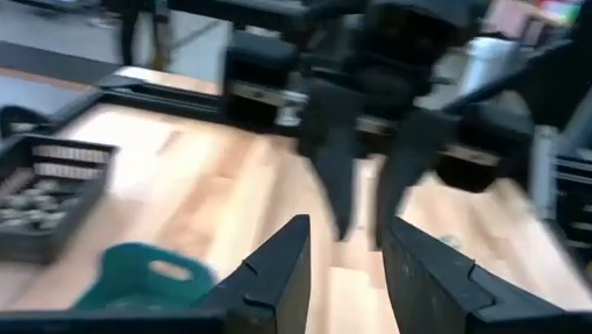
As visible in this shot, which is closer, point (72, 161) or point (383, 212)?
point (383, 212)

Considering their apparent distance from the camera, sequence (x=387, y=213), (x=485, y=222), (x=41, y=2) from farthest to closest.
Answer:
(x=41, y=2) → (x=485, y=222) → (x=387, y=213)

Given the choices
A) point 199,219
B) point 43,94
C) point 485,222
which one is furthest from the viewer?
point 43,94

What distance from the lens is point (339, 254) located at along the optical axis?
42.9 centimetres

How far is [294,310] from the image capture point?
0.07 meters

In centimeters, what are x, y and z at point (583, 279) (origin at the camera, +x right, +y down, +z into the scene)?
(35.7, 14.0, 44.7)

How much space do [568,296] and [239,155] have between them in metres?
0.46

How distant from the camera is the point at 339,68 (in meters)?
0.23

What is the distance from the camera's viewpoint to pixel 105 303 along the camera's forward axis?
12.57 inches

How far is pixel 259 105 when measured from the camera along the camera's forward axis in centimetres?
22.7

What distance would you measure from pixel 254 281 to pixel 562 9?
2553mm

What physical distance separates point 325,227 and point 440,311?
0.40 metres

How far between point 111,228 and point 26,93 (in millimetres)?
2499

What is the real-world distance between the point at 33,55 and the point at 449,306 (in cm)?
356.4

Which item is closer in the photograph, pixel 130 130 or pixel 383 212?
pixel 383 212

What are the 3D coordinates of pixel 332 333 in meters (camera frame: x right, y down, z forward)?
(0.033, 0.152, 0.342)

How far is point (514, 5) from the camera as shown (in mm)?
2475

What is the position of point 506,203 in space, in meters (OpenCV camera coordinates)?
(0.329, 0.056, 0.570)

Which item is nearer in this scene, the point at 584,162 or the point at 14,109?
the point at 14,109

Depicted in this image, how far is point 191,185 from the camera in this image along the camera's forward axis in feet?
1.62

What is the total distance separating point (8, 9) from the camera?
360.9 centimetres

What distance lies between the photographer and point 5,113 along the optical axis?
1.713 feet

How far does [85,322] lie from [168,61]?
1.08 metres
